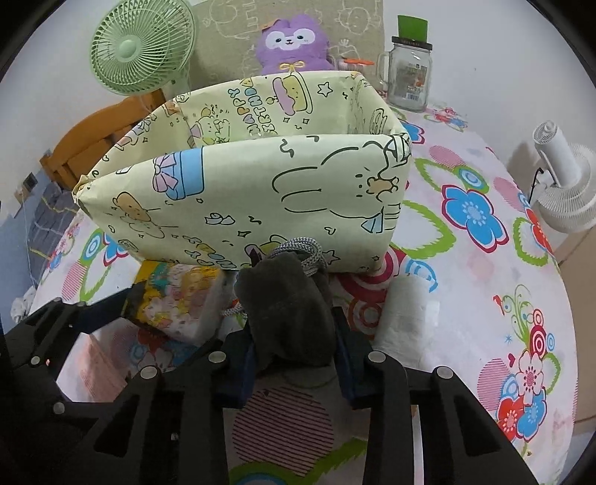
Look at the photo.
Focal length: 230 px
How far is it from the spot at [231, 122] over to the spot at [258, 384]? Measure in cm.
Estimated: 22.8 cm.
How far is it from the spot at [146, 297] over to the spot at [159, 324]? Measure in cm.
Estimated: 2.5 cm.
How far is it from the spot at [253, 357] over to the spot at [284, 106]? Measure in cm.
Estimated: 20.7 cm.
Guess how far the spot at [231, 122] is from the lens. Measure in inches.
It's roughly 7.8 in from the lens.
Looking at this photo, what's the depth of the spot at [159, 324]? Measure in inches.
The spot at [159, 324] sits about 4.7 in away.
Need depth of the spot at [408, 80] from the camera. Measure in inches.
The camera is 10.6 in from the spot at [408, 80].
